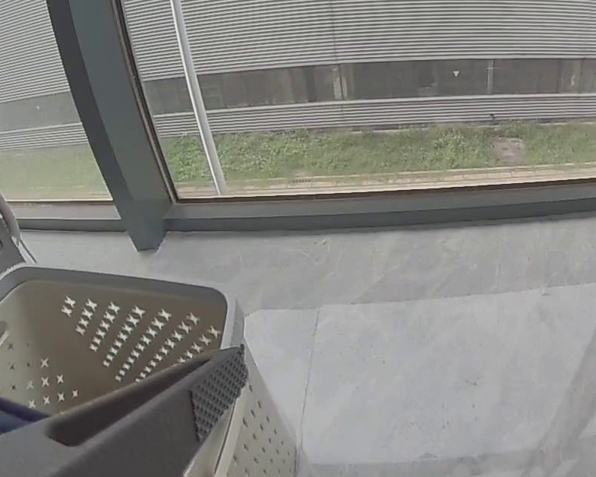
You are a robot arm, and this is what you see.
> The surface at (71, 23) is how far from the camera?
727 mm.
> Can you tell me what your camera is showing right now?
A beige perforated basket with a grey rim stands on a pale grey floor beside a large window, with a dark gripper finger in front and a strip of grass and a ribbed grey building outside.
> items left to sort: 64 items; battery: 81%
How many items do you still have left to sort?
I have 64 items left to sort.
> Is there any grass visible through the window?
Yes, there is a strip of green grass outside.
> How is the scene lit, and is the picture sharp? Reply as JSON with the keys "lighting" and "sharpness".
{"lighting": "bright daylight", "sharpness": "slightly soft"}
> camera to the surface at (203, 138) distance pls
1034 mm.
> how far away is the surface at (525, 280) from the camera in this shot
767 mm.
